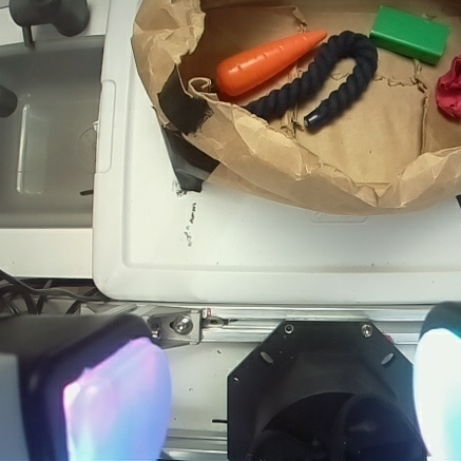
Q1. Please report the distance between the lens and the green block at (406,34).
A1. 11.0 in.

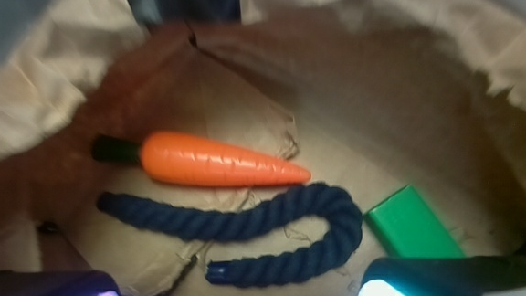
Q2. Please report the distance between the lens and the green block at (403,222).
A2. 6.2 in.

